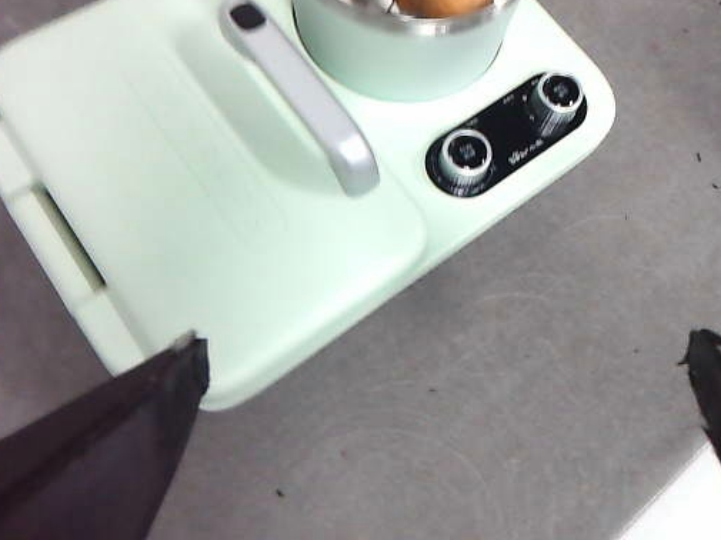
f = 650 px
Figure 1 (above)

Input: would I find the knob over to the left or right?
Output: right
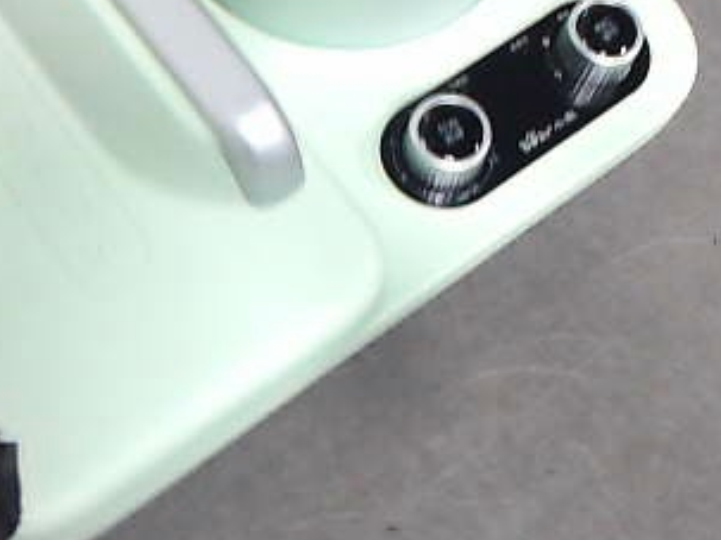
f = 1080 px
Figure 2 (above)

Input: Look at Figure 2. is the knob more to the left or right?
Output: right
